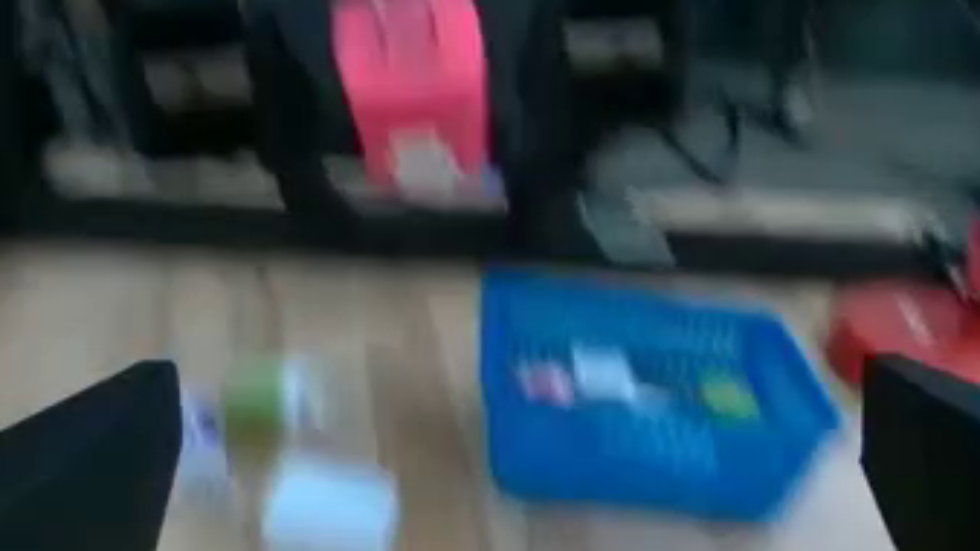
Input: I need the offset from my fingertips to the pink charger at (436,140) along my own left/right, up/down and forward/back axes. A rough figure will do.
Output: 1 centimetre left, 0 centimetres up, 12 centimetres forward
